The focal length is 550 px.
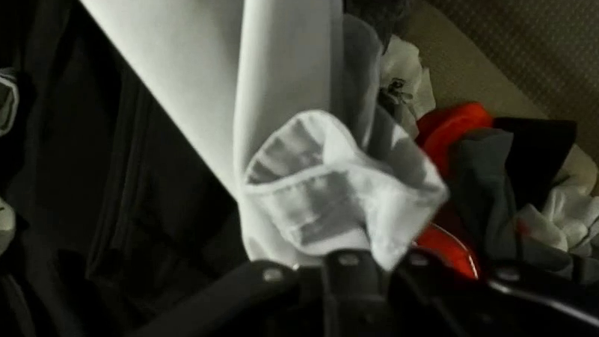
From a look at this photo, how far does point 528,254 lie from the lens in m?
0.771

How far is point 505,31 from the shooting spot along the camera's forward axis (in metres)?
1.487

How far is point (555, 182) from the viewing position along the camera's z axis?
3.274ft

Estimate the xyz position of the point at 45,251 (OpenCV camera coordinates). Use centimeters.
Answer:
(-23.6, 7.7, 49.1)

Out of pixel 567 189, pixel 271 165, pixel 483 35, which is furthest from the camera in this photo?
pixel 483 35

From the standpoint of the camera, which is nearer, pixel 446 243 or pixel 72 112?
pixel 72 112

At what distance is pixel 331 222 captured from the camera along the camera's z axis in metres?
0.149

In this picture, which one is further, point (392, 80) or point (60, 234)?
point (392, 80)

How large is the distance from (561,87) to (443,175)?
103.3 cm

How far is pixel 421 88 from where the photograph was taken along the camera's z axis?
0.823 meters

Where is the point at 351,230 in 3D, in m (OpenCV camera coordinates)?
(0.014, 0.017, 0.146)

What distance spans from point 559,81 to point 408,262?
1663 millimetres

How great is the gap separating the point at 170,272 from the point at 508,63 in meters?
1.283

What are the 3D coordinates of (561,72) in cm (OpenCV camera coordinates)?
(72.8, -26.6, 160.7)

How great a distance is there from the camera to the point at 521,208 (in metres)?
0.920

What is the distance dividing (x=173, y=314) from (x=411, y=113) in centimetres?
74.2

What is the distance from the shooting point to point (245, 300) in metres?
0.109

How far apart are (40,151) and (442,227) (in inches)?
19.72

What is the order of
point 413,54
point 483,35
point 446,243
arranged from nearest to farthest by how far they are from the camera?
point 446,243, point 413,54, point 483,35

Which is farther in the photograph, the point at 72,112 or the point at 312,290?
the point at 72,112

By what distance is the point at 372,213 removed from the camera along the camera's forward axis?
14.4 centimetres

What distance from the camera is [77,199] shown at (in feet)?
1.612

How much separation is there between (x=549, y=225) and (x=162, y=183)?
0.680 m
